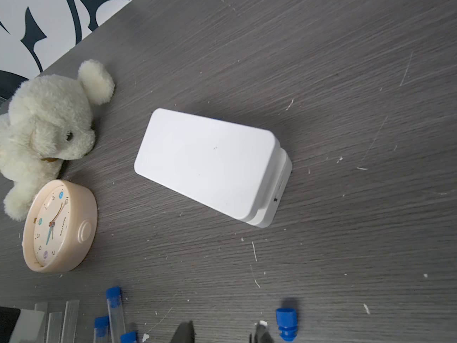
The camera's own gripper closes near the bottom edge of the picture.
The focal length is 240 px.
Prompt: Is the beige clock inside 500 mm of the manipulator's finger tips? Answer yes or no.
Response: yes

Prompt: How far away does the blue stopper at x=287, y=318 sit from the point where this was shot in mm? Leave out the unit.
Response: 183

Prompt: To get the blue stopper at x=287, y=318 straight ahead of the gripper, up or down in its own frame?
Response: down

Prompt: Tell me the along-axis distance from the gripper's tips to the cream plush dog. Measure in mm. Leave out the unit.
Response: 234

